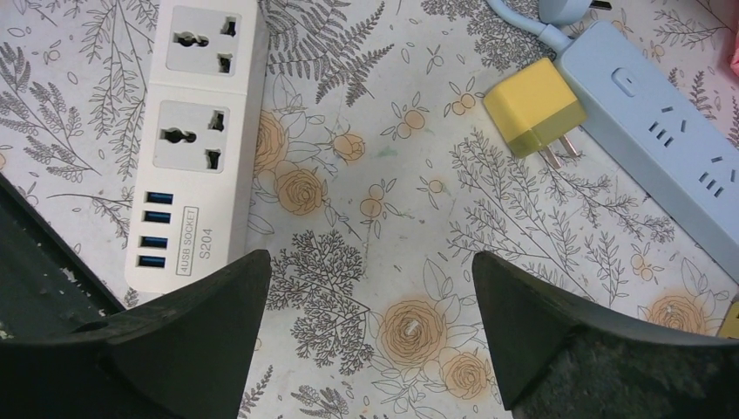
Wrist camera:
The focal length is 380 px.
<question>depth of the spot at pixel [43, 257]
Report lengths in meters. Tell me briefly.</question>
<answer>Approximately 0.204 m.</answer>
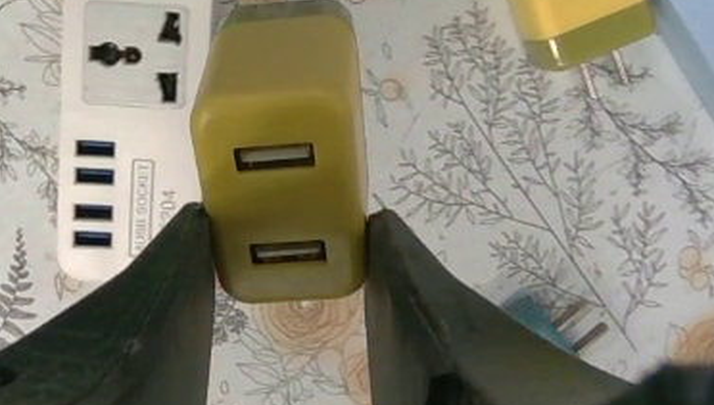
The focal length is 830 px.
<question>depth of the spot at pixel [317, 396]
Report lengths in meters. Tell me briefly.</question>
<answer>Approximately 0.337 m.</answer>
